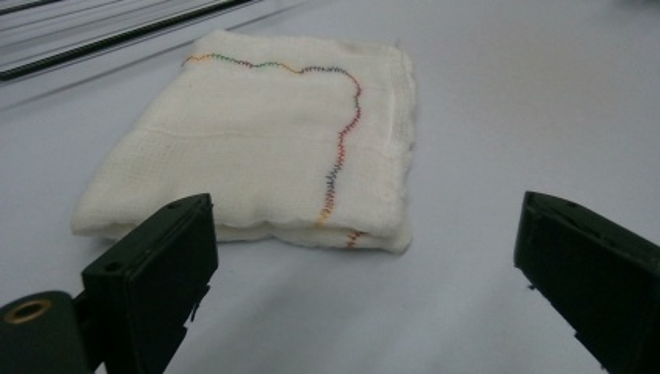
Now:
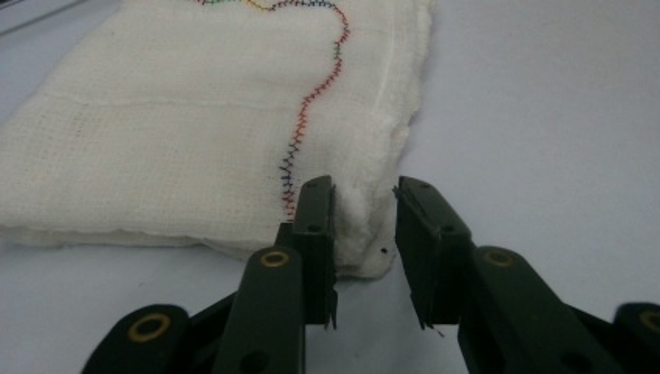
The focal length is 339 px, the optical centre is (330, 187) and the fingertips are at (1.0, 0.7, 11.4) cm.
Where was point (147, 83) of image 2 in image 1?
[217, 122]
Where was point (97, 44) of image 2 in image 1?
[178, 93]
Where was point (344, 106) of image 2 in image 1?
[368, 138]
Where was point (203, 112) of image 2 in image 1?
[266, 142]
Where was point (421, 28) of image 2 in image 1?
[411, 87]
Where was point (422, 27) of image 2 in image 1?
[412, 86]
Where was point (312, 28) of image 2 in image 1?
[335, 86]
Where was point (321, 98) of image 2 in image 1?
[351, 133]
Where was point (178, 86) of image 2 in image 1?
[242, 124]
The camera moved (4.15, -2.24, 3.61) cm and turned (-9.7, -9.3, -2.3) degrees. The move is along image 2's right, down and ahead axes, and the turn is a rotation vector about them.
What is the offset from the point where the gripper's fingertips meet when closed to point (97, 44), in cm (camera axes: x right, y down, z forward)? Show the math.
Match in image 1: (178, 93)
Lens distortion: small
Without the rotation = (178, 93) rotated by (9.7, 9.3, 2.3) degrees = (238, 30)
Parallax in x = 238 − 97 = 141 px
Pixels from centre = 238 − 330 = -92 px
Depth = (focal length × move right − pixels from centre × move ahead) / parallax = (339 × 4.15 − (-92) × 3.61) / 141 = (1406.85 − (-332.12)) / 141 = 1738.97 / 141 = 12.3 cm
Right of the camera = (x − centre x) × depth / focal length = (97 − 330) × 12.3 / 339 = -8.5 cm
Down from the camera = (y − centre y) × depth / focal length = (44 − 187) × 12.3 / 339 = -5.2 cm
Offset = (right, down, depth) − fingertips = (-8.5, -5.2, 12.3) − (1.0, 0.7, 11.4) = (-9.5, -5.9, 0.9) cm
If I closed now, would that point be between the fingertips? no
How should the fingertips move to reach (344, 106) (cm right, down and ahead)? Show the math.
Match in image 1: (368, 138)
Lens distortion: small
Without the rotation = (368, 138) rotated by (9.7, 9.3, 2.3) degrees = (431, 77)
Parallax in x = 431 − 344 = 87 px
Pixels from centre = 431 − 330 = 101 px
Depth = (focal length × move right − pixels from centre × move ahead) / parallax = (339 × 4.15 − 101 × 3.61) / 87 = (1406.85 − 364.61) / 87 = 1042.24 / 87 = 12.0 cm
Right of the camera = (x − centre x) × depth / focal length = (344 − 330) × 12.0 / 339 = 0.5 cm
Down from the camera = (y − centre y) × depth / focal length = (106 − 187) × 12.0 / 339 = -2.9 cm
Offset = (right, down, depth) − fingertips = (0.5, -2.9, 12.0) − (1.0, 0.7, 11.4) = (-0.5, -3.6, 0.6) cm
If I closed now, would that point be between the fingertips? no
